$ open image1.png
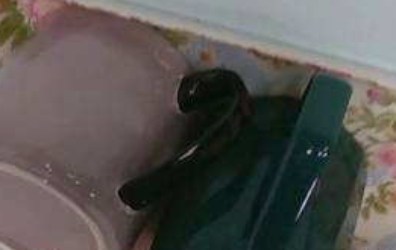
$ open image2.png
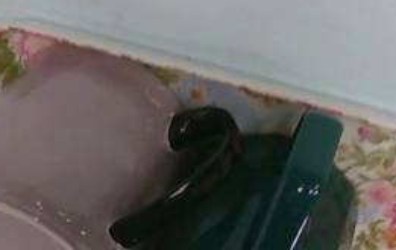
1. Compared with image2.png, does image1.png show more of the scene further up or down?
Down
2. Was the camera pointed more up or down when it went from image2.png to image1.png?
Down
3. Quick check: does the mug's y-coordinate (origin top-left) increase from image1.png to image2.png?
Yes
